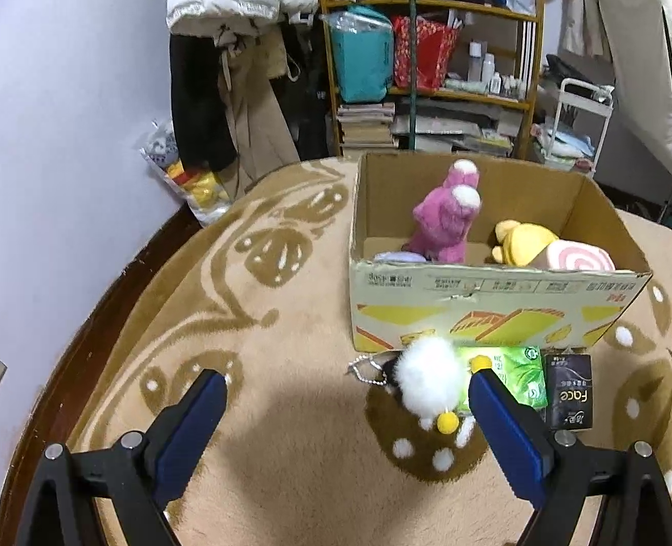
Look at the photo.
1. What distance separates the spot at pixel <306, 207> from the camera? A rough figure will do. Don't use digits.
Forty-four centimetres.
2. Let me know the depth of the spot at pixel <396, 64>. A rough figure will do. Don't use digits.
Eighty-four centimetres.
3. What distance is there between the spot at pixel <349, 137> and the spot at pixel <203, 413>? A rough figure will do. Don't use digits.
One hundred ten centimetres.
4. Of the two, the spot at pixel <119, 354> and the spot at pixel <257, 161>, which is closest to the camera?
The spot at pixel <119, 354>.
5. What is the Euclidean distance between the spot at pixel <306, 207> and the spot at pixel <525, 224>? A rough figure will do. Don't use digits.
Twenty-nine centimetres.
